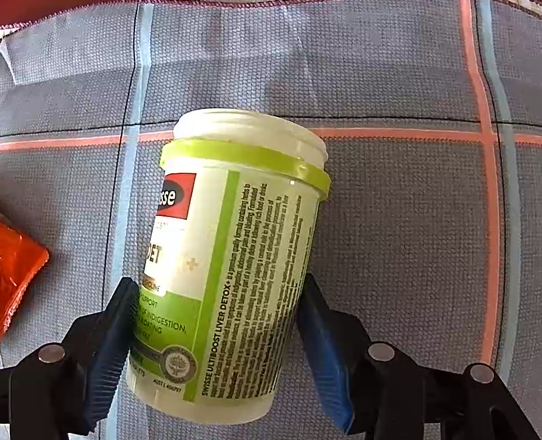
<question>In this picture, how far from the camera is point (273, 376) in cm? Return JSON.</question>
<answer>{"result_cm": 10.0}</answer>
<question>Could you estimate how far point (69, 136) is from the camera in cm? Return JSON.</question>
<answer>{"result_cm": 15.6}</answer>
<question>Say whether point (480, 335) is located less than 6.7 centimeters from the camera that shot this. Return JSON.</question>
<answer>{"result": false}</answer>
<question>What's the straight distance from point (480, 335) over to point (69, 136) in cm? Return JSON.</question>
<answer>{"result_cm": 21.1}</answer>
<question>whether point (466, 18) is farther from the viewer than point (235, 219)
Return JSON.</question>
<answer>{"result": true}</answer>
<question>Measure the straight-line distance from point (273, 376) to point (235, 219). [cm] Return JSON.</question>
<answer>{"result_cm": 4.9}</answer>
